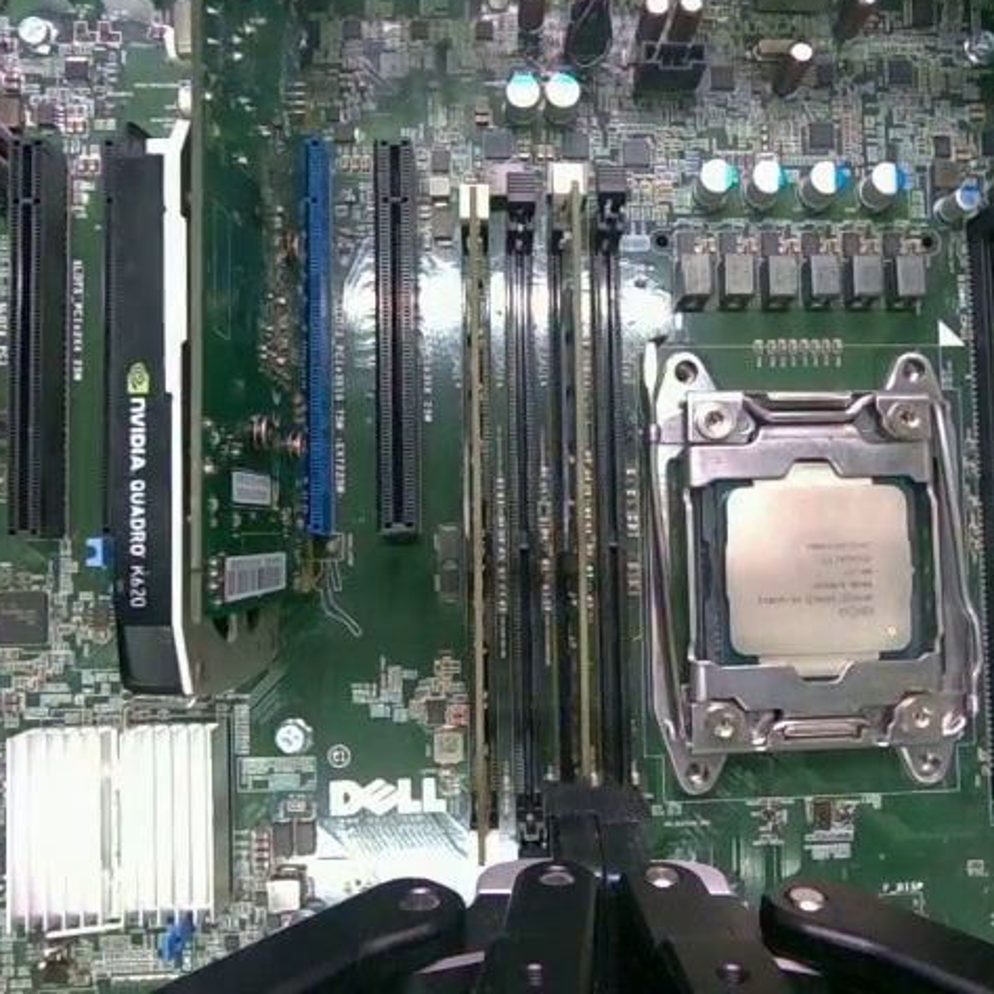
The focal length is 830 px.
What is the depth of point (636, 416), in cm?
19.7
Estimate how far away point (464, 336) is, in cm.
19.6
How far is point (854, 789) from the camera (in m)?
0.20
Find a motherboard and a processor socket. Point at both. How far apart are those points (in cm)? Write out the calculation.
Motherboard: at (397, 680), depth ≈ 19.2 cm
Processor socket: at (812, 567), depth ≈ 19.1 cm
Offset in the image plane ≈ 9.9 cm
Depth offset = 19.2 − 19.1 = 0.1 cm
Straight-line distance = √(offset in the image plane² + depth offset²) = √(9.9² + 0.1²) = 9.9 cm
